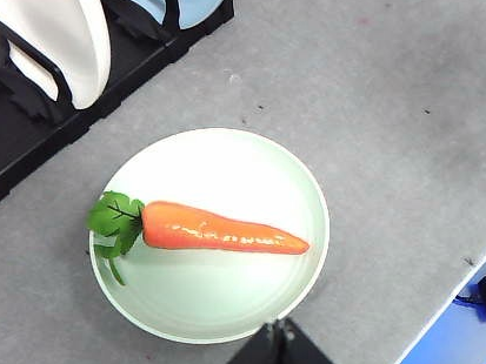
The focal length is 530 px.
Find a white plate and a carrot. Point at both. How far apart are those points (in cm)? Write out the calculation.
White plate: pixel (185, 295), depth ~ 44.8 cm
Carrot: pixel (172, 224), depth ~ 44.4 cm
Difference in the image plane ~ 6.0 cm
Depth difference = 44.8 - 44.4 = 0.4 cm
Distance = sqrt(difference in the image plane**2 + depth difference**2) = sqrt(6.0**2 + 0.4**2) = 6.0 cm
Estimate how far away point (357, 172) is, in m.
0.503
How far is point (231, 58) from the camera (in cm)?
56.7
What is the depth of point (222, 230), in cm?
45.2
